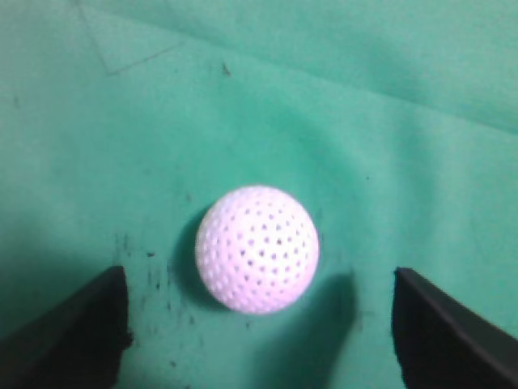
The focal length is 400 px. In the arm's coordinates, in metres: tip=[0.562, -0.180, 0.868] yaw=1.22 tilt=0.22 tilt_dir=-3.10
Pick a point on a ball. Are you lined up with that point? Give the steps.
Ball: at (256, 249)
Going straight down, the gripper lands at: (257, 263)
Gap right in the image ≈ 0.000 m
Gap up in the image ≈ 0.005 m
Image right, in the arm's axes = (cos(yaw), sin(yaw)) = (cos(1.22), sin(1.22)) = (0.344, 0.939)
Image up, in the arm's axes = (-sin(yaw), cos(yaw)) = (-0.939, 0.344)
Move = gap right × image right + gap up × image up = 0.000 × (0.344, 0.939) + 0.005 × (-0.939, 0.344) = (-0.005, 0.002) m
New position = tip + move = (0.562, -0.180) + (-0.005, 0.002) = (0.557, -0.178) m
Distance to move = √((-0.005)² + 0.002²) = 0.005 m
Lined up (within 0.02 m)? 0.005 < 0.02, so yes
